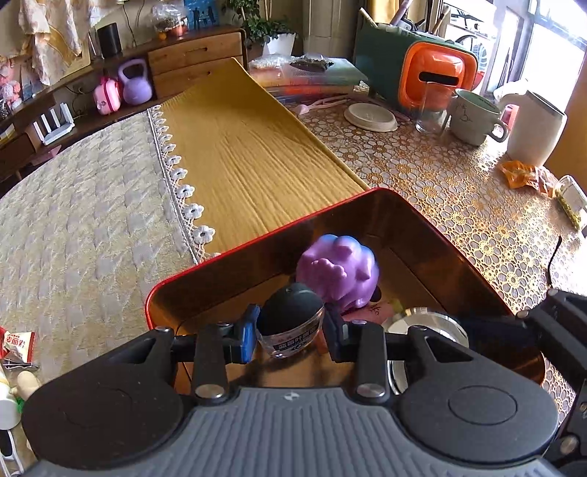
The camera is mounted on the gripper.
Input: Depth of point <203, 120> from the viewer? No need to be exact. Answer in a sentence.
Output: The distance from the camera to point <203, 120> is 38 centimetres.
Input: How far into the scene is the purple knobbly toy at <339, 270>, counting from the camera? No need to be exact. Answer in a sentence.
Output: The purple knobbly toy at <339, 270> is at a depth of 15 centimetres.
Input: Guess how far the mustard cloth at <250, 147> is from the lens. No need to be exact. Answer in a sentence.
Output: The range from the camera to the mustard cloth at <250, 147> is 33 centimetres.
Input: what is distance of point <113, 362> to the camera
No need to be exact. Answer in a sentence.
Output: Point <113, 362> sits 6 centimetres from the camera.
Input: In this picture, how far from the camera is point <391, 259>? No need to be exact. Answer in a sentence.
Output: Point <391, 259> is at a depth of 21 centimetres.
